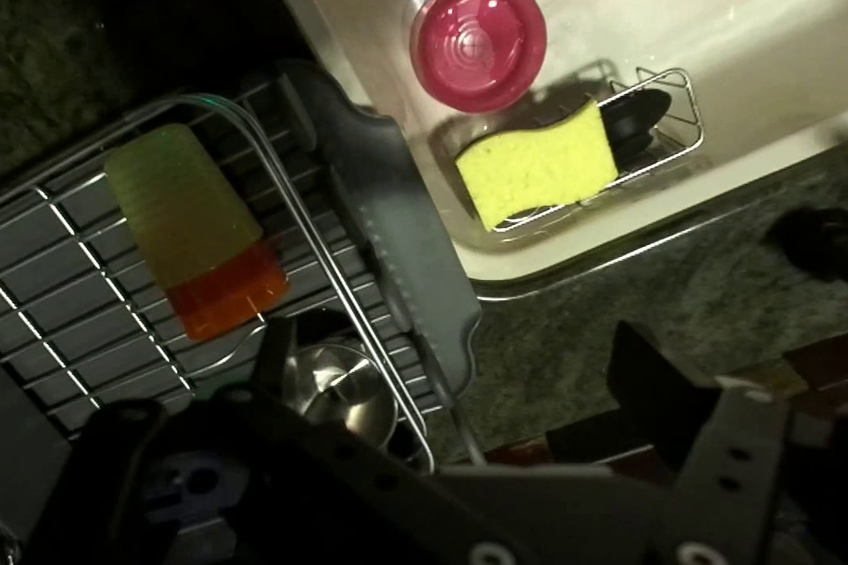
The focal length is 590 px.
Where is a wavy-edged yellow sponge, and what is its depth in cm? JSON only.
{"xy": [540, 171], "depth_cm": 47.5}
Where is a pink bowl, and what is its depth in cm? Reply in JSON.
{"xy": [479, 50], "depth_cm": 58.6}
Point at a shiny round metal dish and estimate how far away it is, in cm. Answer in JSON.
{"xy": [352, 393], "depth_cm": 43.5}
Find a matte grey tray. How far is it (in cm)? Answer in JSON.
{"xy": [422, 250], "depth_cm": 43.6}
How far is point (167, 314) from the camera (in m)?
0.47
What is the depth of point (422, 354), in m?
0.47
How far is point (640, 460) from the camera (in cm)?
47.1
